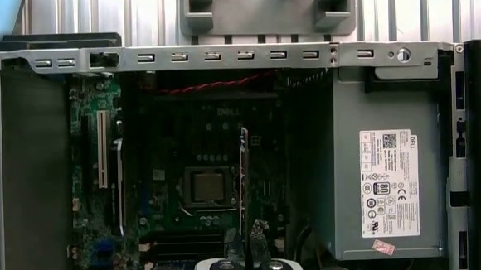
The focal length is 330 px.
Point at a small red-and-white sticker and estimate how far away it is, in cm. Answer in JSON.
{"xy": [384, 247], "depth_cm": 23.5}
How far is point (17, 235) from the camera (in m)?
0.27
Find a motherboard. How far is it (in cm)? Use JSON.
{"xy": [209, 112], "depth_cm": 37.4}
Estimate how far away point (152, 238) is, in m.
0.37
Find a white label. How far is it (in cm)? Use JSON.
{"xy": [390, 179], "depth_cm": 23.6}
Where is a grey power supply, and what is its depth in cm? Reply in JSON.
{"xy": [382, 160], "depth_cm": 23.6}
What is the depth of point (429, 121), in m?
0.24
